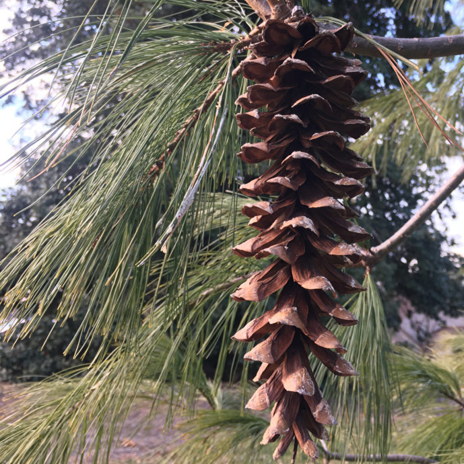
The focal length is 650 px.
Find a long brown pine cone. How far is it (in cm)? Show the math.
Position in the image: (300, 217)
Endpoints: (293, 454), (304, 17)
Apparent span = √((304 − 293)² + (454 − 17)²) = 437 px
Real span ≈ 21.5 cm
Depth = focal length × real span ÷ apparent span = 650 × 21.5 ÷ 437 = 32.0 cm
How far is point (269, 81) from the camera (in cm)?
33.2
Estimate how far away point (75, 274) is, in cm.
37.1
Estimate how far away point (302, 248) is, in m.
0.306
